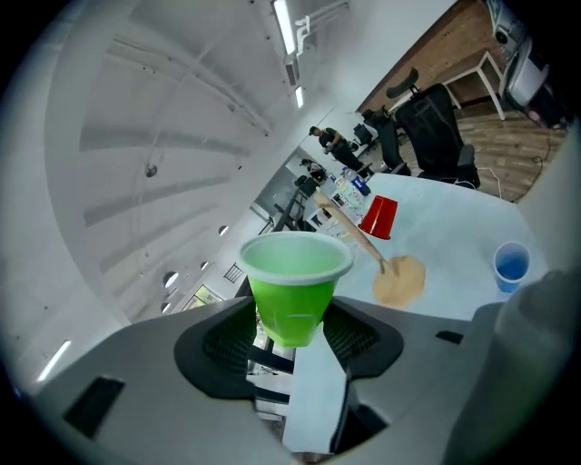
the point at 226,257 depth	7426 millimeters
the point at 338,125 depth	4496 millimeters
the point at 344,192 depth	793 millimeters
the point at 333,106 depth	4169 millimeters
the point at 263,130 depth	4508 millimeters
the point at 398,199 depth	534 millimeters
